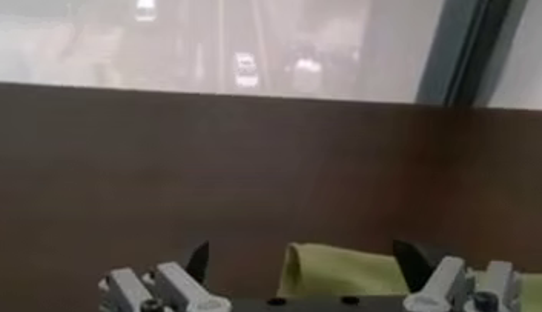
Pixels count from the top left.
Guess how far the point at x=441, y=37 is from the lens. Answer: roughly 22.9 inches
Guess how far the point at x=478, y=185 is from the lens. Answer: roughly 13.3 inches
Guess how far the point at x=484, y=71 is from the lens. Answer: roughly 23.6 inches
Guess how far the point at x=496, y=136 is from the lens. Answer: roughly 15.2 inches
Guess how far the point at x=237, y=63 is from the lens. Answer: roughly 22.4 inches
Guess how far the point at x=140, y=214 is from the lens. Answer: roughly 11.6 inches
